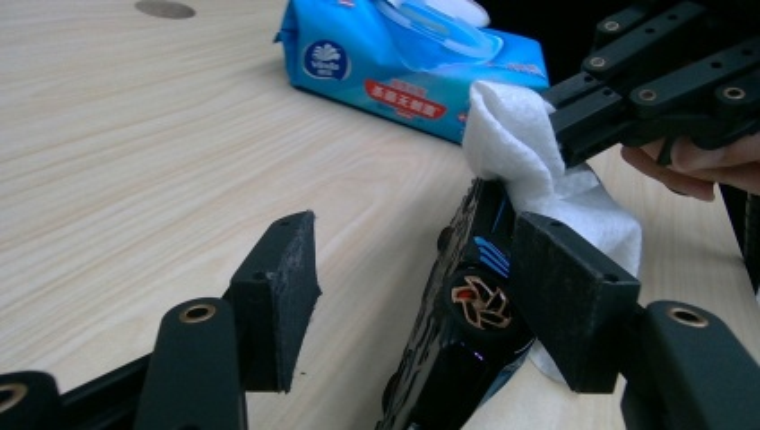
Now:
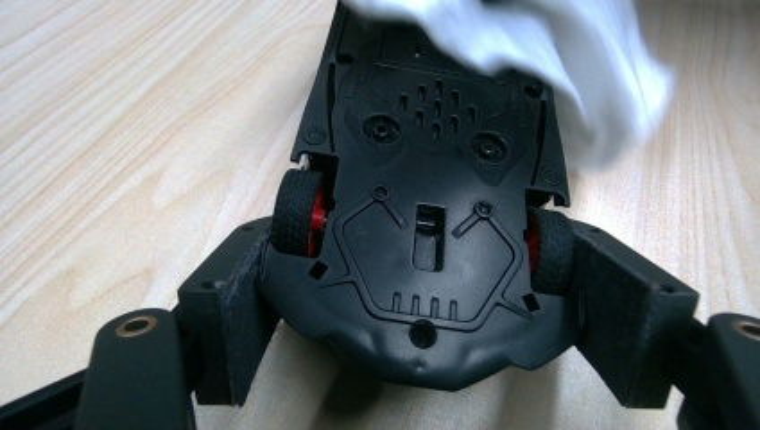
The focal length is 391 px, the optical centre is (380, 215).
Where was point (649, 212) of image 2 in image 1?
hidden
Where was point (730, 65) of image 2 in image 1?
hidden
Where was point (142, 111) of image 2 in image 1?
[218, 207]
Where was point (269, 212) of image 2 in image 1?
hidden
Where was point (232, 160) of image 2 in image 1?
hidden
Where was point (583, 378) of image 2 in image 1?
out of view
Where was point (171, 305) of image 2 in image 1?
hidden
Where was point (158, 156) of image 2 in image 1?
[225, 245]
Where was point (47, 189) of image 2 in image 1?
[132, 247]
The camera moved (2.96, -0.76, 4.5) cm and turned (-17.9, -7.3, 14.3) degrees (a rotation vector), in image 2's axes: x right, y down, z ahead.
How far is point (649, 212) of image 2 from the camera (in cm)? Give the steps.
Same point in image 1: hidden, so can't triangulate
Estimated depth: about 12.2 cm
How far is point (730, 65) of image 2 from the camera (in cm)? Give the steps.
Same point in image 1: hidden, so can't triangulate
Estimated depth: about 15.6 cm
